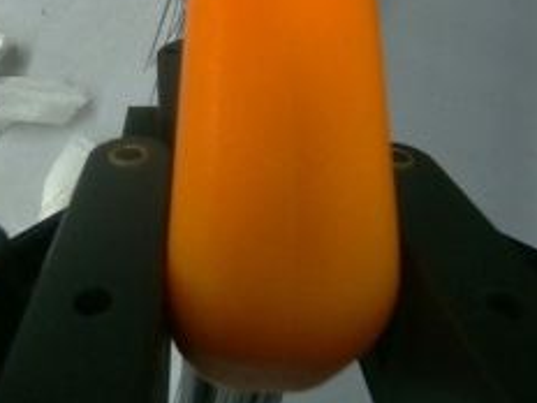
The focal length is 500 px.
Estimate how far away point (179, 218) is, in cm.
6.6
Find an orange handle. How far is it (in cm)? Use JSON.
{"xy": [283, 232], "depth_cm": 6.1}
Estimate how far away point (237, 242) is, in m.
0.062
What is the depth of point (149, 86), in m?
0.166
